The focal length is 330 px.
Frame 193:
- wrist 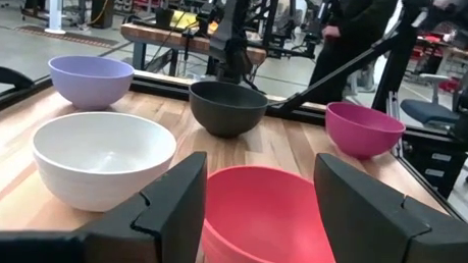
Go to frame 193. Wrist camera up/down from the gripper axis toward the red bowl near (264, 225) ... down
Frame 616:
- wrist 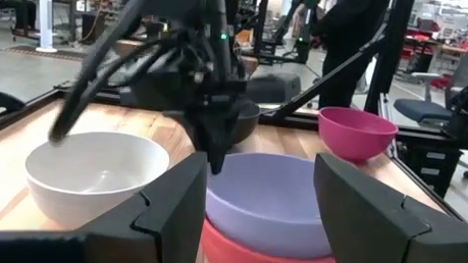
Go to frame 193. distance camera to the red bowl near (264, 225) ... 37.4 cm
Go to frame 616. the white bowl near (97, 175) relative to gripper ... left by 20.1 cm; down by 17.9 cm; forward by 29.4 cm
